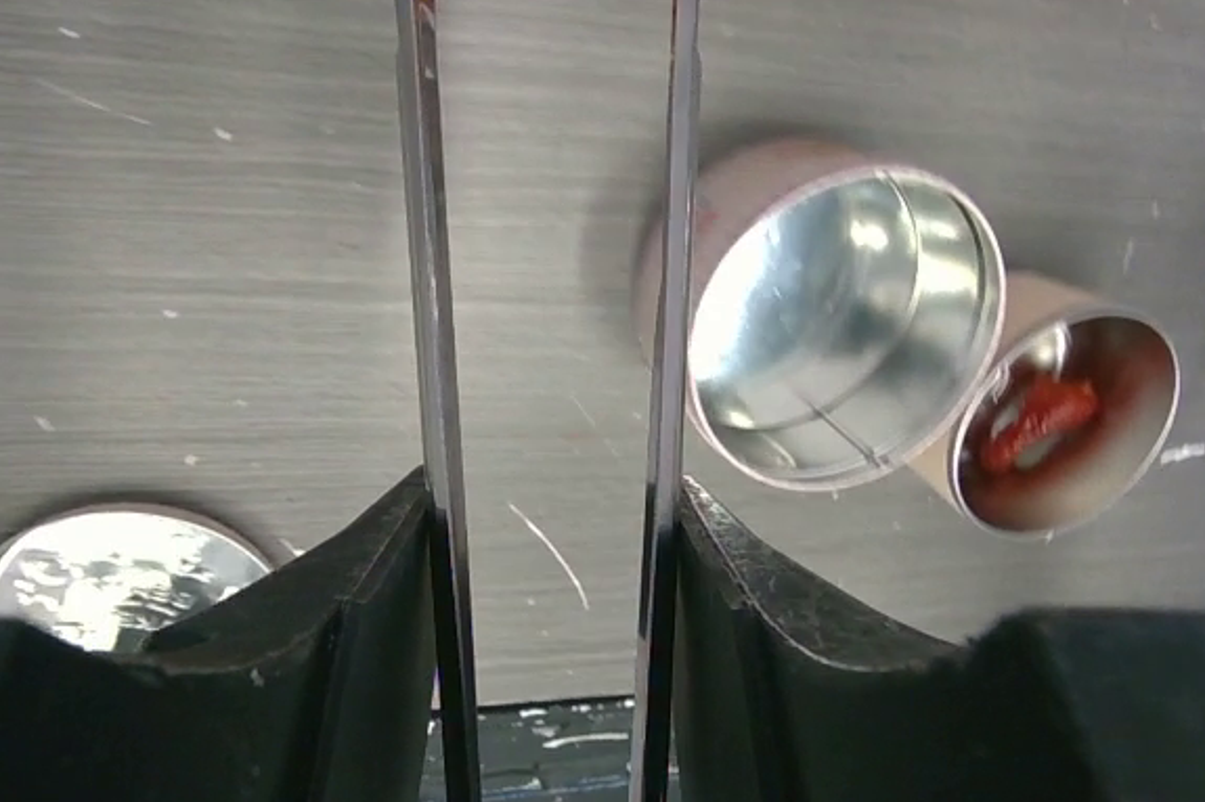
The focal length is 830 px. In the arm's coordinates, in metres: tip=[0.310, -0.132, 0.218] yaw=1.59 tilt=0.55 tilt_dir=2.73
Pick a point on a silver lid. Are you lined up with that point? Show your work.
Silver lid: pixel (103, 578)
Going straight down, the gripper lands at: (429, 245)
Error right in the picture ≈ -0.148 m
Error up in the picture ≈ -0.142 m
Picture right, in the arm's axes = (cos(yaw), sin(yaw)) = (cos(1.59), sin(1.59)) = (-0.019, 1.000)
Picture up, in the arm's axes = (-sin(yaw), cos(yaw)) = (-1.000, -0.019)
Move = error right × picture right + error up × picture up = -0.148 × (-0.019, 1.000) + (-0.142) × (-1.000, -0.019) = (0.145, -0.145) m
New position = tip + move = (0.310, -0.132) + (0.145, -0.145) = (0.455, -0.277) m
Length of the move = √(0.145² + (-0.145)²) = 0.205 m
Lined up (within 0.02 m)? 0.205 ≥ 0.02, so no
